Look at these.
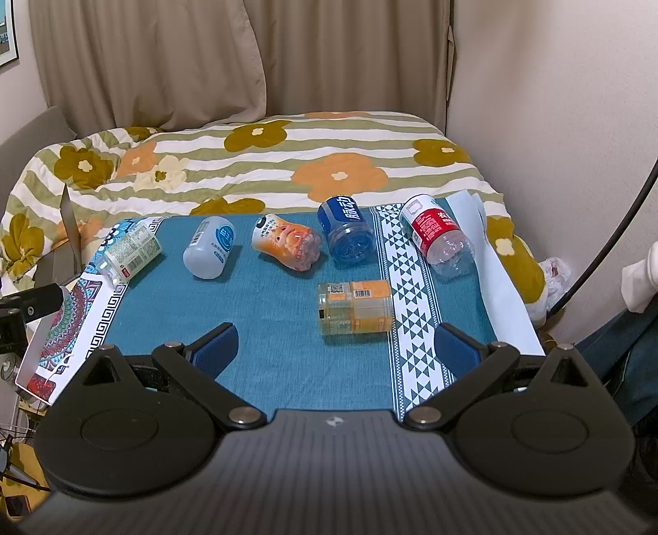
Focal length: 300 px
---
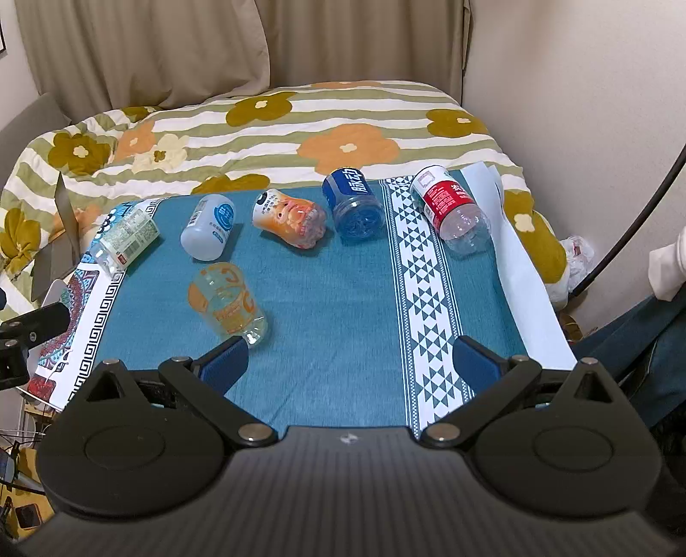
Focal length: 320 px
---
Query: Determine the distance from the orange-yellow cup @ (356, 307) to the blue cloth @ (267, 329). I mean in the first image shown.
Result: 12.0 cm.
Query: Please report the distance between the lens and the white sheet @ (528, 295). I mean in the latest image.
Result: 29.9 cm.
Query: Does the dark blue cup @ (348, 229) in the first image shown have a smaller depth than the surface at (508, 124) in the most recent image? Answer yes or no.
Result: Yes.
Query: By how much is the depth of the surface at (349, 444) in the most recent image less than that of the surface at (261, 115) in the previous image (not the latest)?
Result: 122.4 cm.
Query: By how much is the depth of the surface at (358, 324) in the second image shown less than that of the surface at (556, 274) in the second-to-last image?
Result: 36.5 cm.
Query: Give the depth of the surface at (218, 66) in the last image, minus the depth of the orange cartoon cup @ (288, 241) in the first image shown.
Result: 79.1 cm.
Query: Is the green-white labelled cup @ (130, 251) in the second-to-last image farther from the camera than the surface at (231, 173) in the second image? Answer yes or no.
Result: No.
